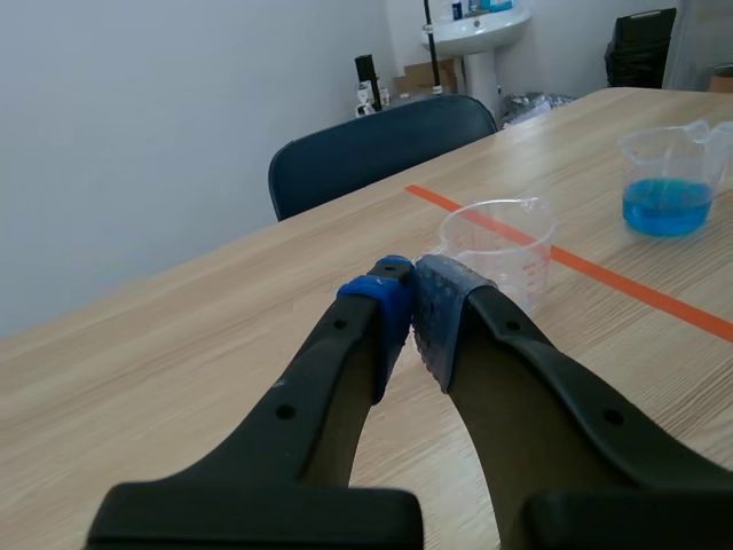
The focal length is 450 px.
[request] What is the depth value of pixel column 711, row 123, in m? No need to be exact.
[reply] 0.66
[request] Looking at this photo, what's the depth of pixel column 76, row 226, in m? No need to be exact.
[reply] 1.51
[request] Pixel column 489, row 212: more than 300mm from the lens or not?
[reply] yes
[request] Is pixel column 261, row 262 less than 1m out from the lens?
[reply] yes
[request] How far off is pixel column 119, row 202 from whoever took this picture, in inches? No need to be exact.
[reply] 63
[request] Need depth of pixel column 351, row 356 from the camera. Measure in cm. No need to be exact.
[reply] 7
